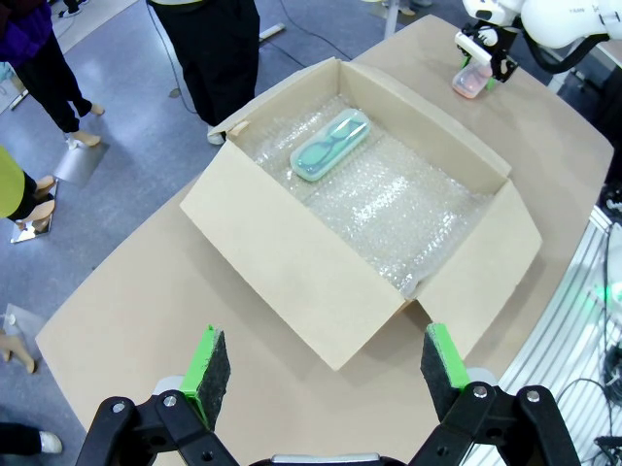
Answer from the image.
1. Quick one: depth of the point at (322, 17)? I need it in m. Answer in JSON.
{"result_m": 2.130}
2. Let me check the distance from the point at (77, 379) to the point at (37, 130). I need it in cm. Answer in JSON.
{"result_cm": 231.5}
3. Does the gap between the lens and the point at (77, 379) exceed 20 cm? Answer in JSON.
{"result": true}
